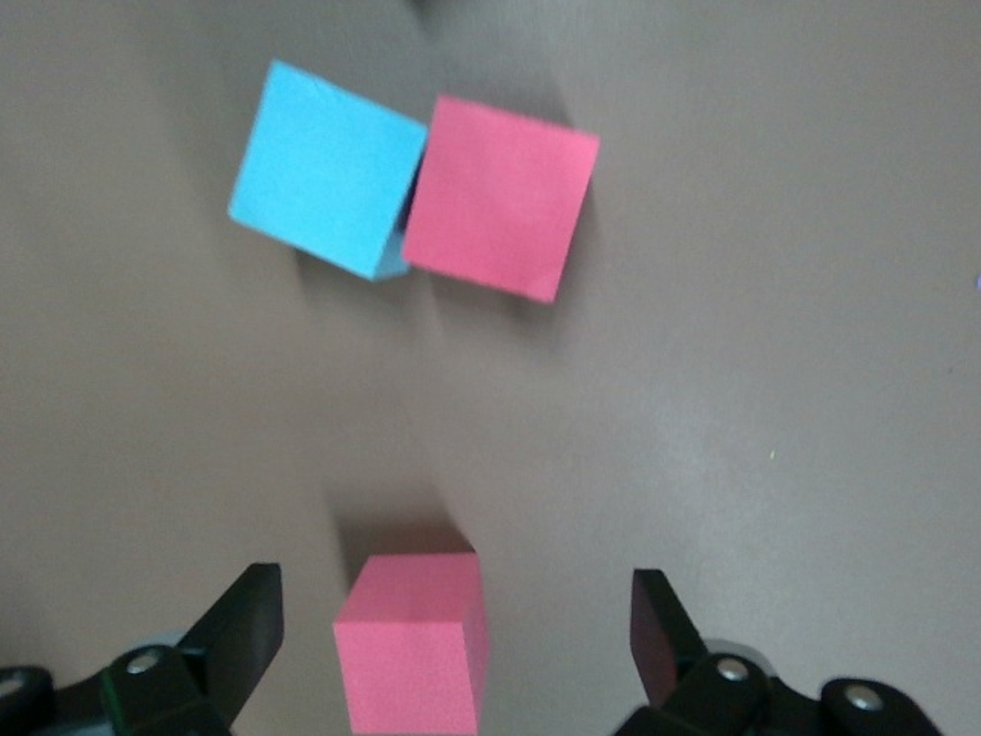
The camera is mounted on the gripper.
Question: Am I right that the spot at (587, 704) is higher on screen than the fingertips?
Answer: No.

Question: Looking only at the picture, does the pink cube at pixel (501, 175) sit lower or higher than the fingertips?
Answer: In the picture, the pink cube at pixel (501, 175) appears higher than the fingertips.

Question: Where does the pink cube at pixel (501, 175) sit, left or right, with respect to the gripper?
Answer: Right, judging by the image.

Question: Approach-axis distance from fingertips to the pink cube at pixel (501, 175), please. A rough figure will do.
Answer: That'd be 6 cm.

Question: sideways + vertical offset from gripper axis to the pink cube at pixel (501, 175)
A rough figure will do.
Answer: The gripper should go 1 cm right and 13 cm up.

